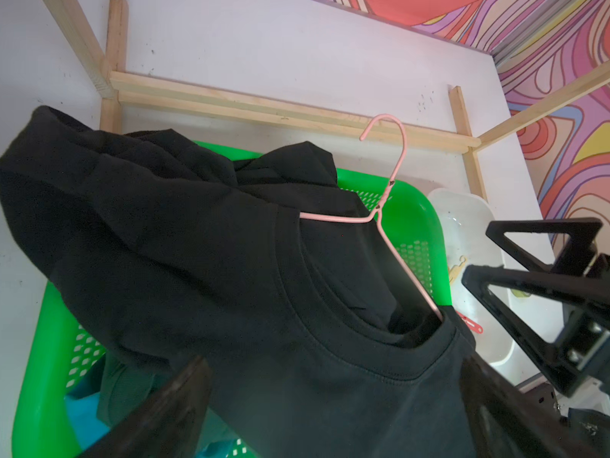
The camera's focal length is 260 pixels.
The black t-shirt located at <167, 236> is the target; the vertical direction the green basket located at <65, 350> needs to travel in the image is up.
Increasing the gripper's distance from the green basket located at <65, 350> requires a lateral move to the right.
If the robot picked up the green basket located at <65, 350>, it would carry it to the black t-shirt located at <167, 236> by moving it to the right in the frame.
